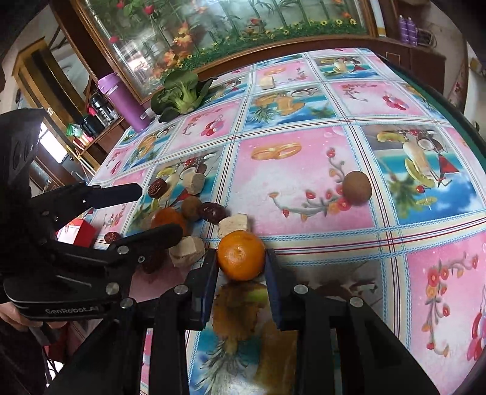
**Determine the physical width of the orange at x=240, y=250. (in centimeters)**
Roughly 3.0 cm

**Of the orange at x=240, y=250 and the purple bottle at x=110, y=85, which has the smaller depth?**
The orange

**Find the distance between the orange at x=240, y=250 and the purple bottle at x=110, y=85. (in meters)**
Roughly 0.566 m

